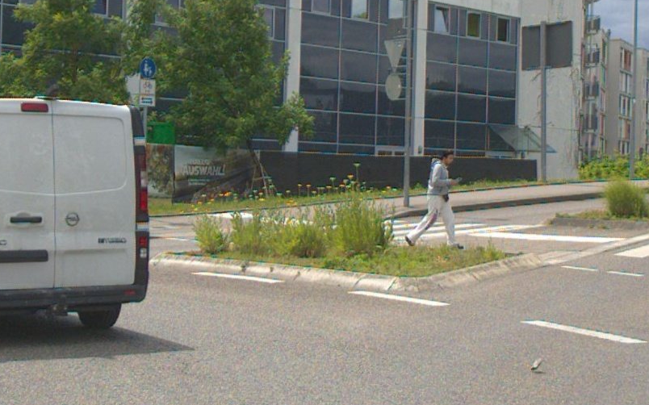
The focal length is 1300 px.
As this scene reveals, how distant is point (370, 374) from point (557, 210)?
2052 cm

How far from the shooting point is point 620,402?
28.2 ft

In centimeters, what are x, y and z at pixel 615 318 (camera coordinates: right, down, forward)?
(289, 110, 1322)

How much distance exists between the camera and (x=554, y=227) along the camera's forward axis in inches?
976

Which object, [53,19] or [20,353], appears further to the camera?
[53,19]

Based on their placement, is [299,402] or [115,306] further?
[115,306]

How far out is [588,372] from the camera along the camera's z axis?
9.71 meters

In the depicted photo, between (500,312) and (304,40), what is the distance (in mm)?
37235

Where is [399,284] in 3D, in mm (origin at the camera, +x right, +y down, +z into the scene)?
(876, 913, 15468)

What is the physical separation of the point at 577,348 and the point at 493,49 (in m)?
49.2

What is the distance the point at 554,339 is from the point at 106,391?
15.1ft

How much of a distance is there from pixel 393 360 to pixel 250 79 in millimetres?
28187

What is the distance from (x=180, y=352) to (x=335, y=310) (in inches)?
130

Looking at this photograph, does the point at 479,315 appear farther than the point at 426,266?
No

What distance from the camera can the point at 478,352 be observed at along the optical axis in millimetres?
10765

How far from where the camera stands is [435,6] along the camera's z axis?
55935 millimetres

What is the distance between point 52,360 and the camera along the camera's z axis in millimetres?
9753

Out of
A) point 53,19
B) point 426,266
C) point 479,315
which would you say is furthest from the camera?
point 53,19

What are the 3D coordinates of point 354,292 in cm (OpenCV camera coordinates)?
(34, 98, 1506)

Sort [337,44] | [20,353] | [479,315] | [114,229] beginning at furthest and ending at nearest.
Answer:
[337,44] > [479,315] > [114,229] > [20,353]

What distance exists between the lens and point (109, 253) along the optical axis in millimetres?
10535

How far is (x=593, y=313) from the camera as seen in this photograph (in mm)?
13601

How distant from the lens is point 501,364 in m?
10.1
